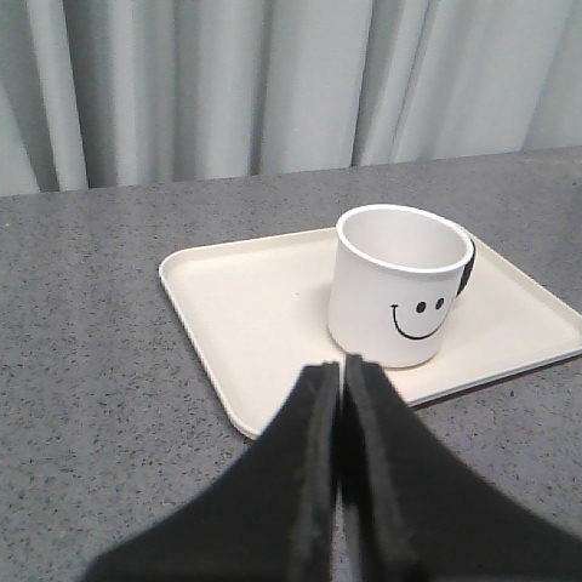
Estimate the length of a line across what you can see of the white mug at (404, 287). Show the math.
Real size ≈ 7.8 cm
Opposite edges: (336, 262), (450, 305)
Size in pixels = √((450 − 336)² + (305 − 262)²) = 122 px
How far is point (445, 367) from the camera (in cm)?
41.9
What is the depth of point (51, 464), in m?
0.312
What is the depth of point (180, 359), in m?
0.392
